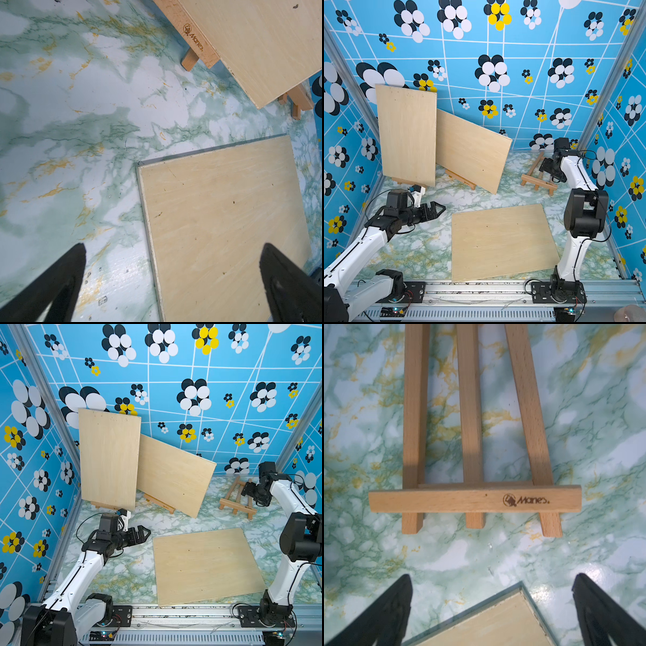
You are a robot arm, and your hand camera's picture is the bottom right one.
1. In the direction the gripper is pointing, how far off is the easel at pixel (474, 502)? Tell me briefly.
67 mm ahead.
2. L/R offset to the easel at pixel (474, 502) from the tips? Tell me briefly.
Roughly 13 mm left for the easel at pixel (474, 502).
